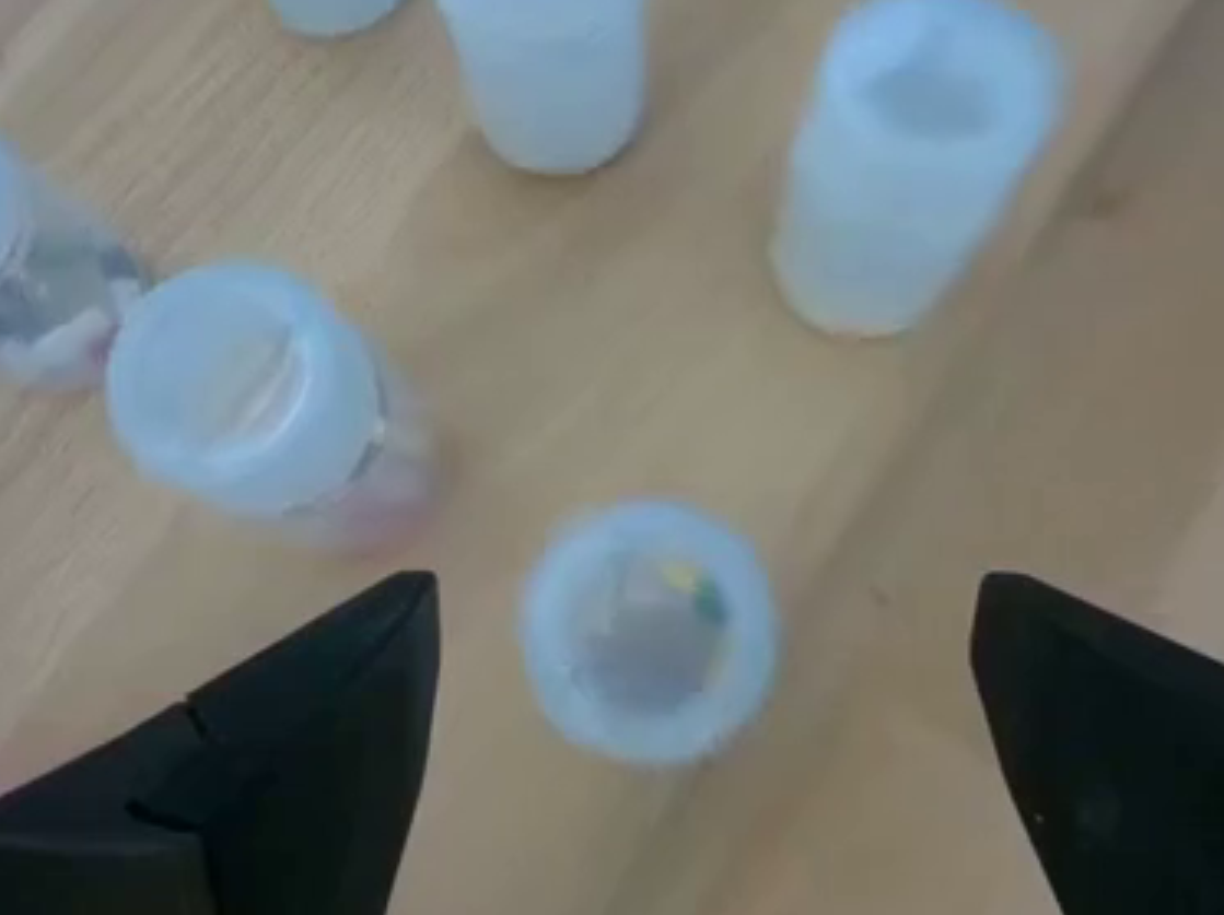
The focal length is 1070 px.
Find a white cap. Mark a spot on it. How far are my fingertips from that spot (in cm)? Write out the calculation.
Where the fingertips would meet: at (705, 637), depth ~ 11.0 cm
White cap: at (244, 372), depth ~ 14.0 cm
Ahead = object depth - fingertip depth = 14.0 - 11.0 = 3.0 cm
Right of the fingertips ~ -5.8 cm
Down from the fingertips ~ -3.0 cm
Distance = sqrt(ahead**2 + right**2 + down**2) = sqrt(3.0**2 + (-5.8)**2 + (-3.0)**2) = 7.2 cm
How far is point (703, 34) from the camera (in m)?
0.214
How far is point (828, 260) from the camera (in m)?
0.172
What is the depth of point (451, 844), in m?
0.180
